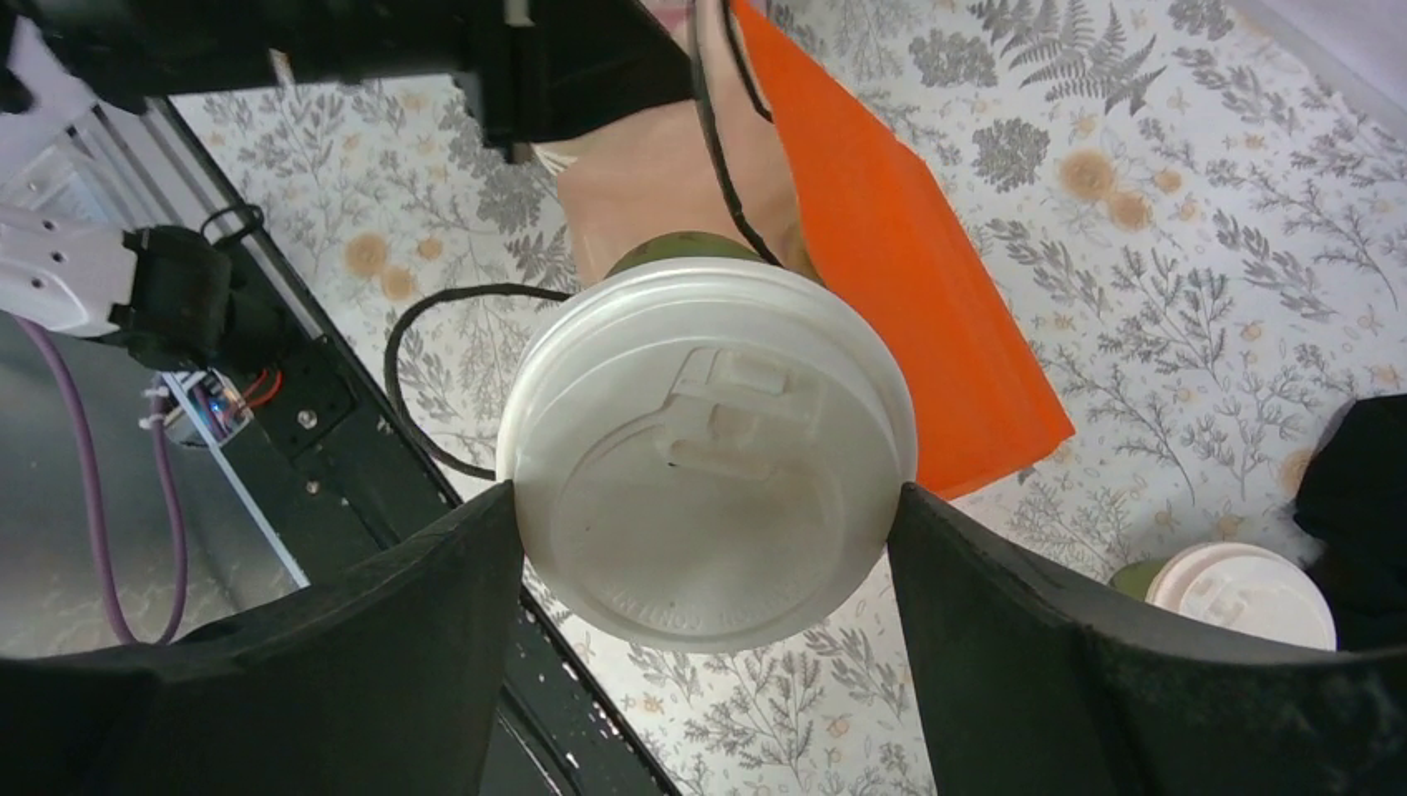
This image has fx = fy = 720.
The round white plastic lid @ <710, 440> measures 3.1 inches across.
